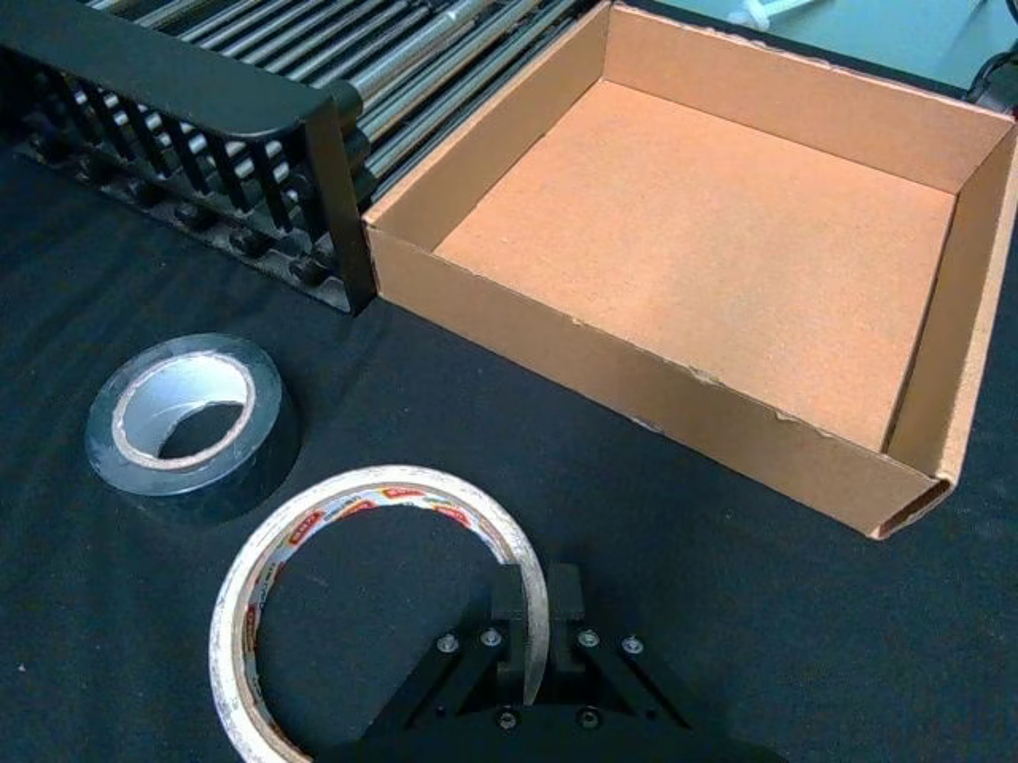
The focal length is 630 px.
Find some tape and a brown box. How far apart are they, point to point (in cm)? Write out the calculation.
Tape: pixel (188, 374), depth ≈ 20.7 cm
Brown box: pixel (729, 237), depth ≈ 27.4 cm
Offset across the image ≈ 21.2 cm
Depth offset = 27.4 − 20.7 = 6.7 cm
Distance = √(offset across the image² + depth offset²) = √(21.2² + 6.7²) = 22.2 cm
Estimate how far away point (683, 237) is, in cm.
27.3
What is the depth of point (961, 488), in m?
0.206
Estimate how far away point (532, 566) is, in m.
0.183
